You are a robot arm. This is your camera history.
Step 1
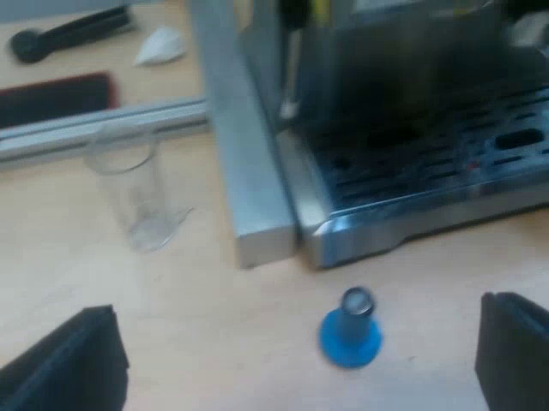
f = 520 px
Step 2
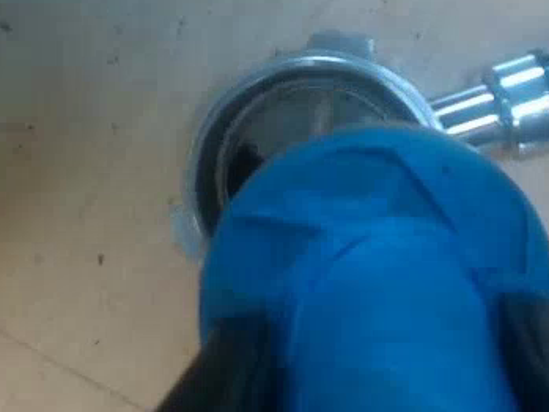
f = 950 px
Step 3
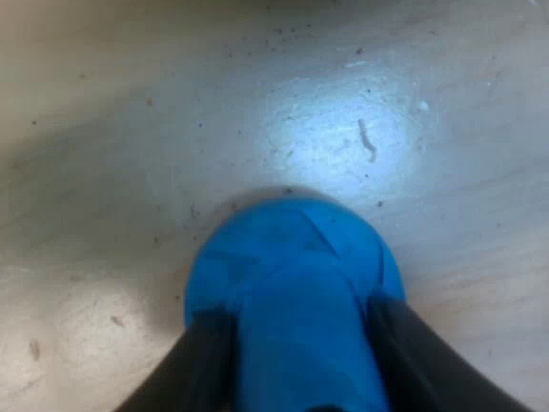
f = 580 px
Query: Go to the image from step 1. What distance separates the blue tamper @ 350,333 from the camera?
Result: Roughly 39 cm from the viewpoint.
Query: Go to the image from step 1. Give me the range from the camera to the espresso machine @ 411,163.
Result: About 47 cm.
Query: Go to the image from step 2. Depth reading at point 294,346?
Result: It's 10 cm away.
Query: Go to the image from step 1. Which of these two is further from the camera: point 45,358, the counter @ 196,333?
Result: Farther: the counter @ 196,333
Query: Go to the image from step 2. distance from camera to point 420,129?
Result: About 13 cm from the camera.
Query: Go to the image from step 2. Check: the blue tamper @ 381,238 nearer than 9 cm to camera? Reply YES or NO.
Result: NO.
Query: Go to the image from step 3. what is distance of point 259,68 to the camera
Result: Depth: 13 cm.
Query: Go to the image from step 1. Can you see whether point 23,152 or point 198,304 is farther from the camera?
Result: I think point 23,152.
